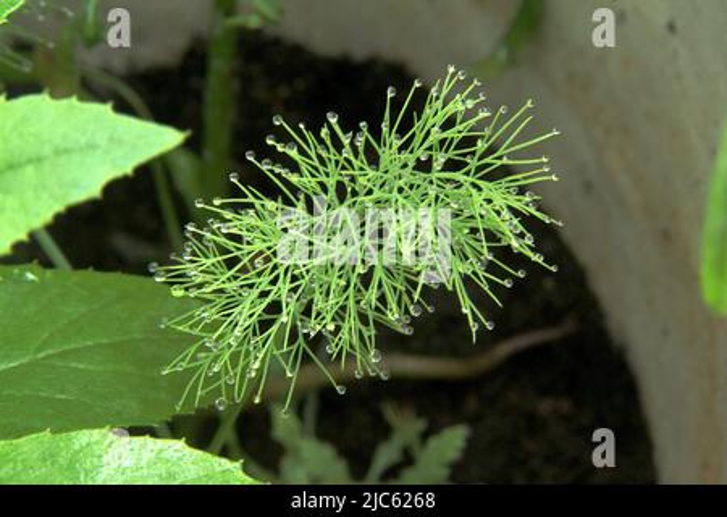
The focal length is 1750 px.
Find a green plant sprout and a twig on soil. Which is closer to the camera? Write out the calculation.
Green plant sprout: pixel (338, 277), depth ≈ 32.9 cm
Twig on soil: pixel (430, 364), depth ≈ 45.6 cm
Depths: 32.9 < 45.6
Closer to the camera: green plant sprout
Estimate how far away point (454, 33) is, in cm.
47.4
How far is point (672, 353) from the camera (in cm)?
42.5
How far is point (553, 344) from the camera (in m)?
0.462
